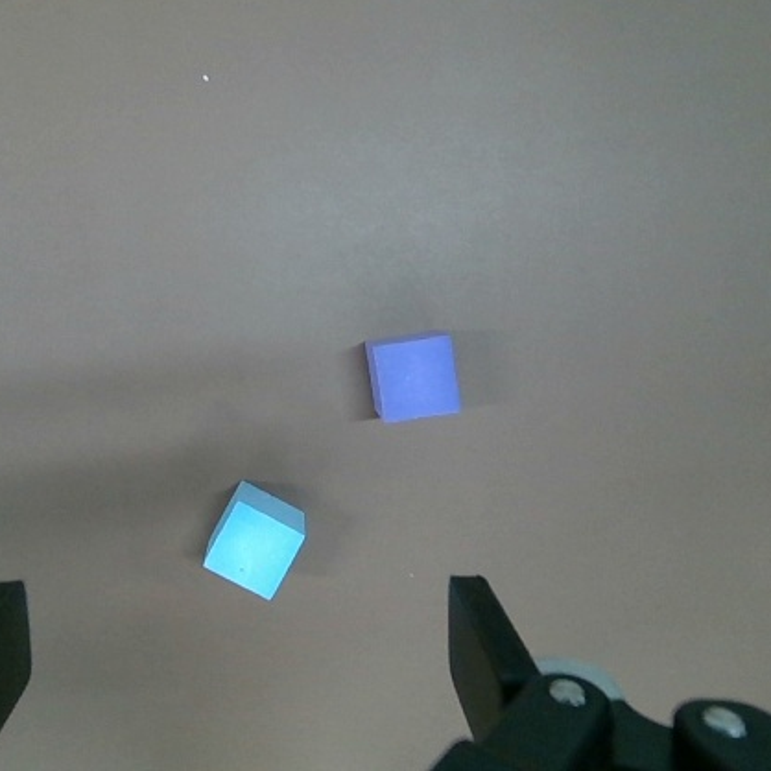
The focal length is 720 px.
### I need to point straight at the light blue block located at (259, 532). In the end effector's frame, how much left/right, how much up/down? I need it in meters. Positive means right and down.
-0.007, 0.140

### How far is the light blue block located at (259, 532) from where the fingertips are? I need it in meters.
0.399

